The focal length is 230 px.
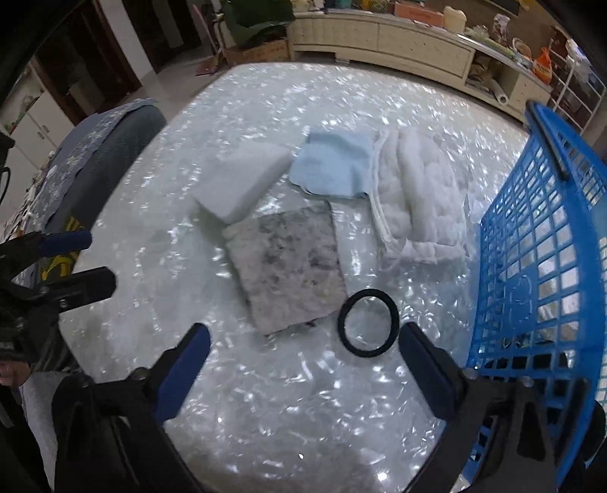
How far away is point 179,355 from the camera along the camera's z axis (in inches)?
2.98

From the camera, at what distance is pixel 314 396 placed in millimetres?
146

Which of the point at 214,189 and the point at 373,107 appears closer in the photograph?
the point at 214,189

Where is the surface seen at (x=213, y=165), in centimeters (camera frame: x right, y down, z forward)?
(-10.4, -10.5, 23.5)

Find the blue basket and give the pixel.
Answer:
(531, 266)

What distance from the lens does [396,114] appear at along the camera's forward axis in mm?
244

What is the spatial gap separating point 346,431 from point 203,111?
0.434m

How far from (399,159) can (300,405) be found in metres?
0.217

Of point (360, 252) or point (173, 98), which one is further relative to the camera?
point (173, 98)

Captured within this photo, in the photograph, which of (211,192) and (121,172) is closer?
(211,192)

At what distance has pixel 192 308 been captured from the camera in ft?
0.584

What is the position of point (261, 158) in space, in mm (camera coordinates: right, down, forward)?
(-41, -94, 203)

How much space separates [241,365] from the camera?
158 mm

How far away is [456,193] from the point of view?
18.1cm

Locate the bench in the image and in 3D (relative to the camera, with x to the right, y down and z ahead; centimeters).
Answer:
(304,417), at (-0.1, 11.5, 14.0)

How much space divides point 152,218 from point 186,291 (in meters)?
0.106

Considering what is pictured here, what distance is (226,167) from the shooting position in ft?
0.668

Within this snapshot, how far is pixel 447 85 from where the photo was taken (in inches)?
36.11

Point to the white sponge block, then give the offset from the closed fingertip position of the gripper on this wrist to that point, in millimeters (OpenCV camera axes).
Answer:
(242, 182), offset (-56, -104, 65)

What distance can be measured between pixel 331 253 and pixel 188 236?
137mm
